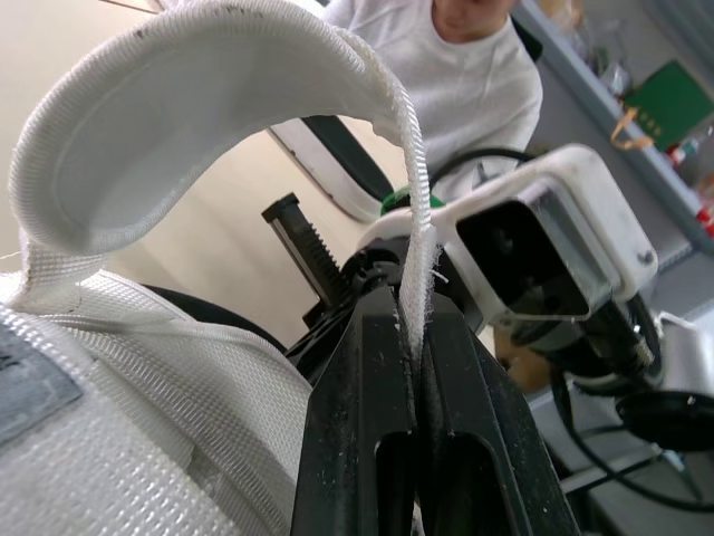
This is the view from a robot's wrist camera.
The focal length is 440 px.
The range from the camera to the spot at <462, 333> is 0.072 m.
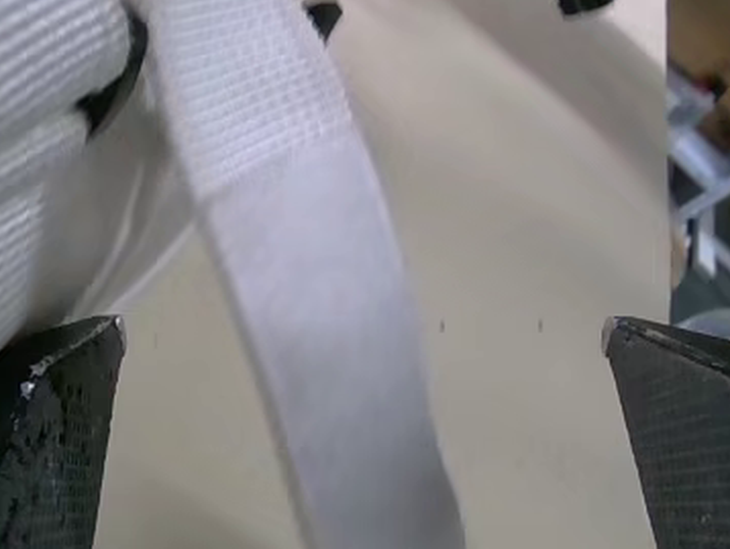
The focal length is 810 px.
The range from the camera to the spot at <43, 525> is 0.069 m.
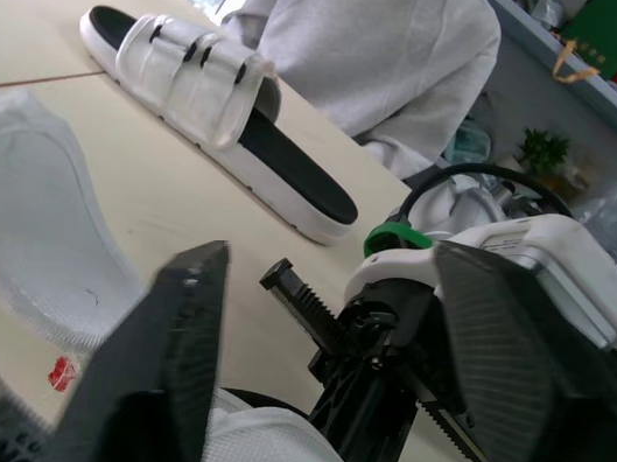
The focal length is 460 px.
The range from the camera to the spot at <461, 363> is 0.091 m.
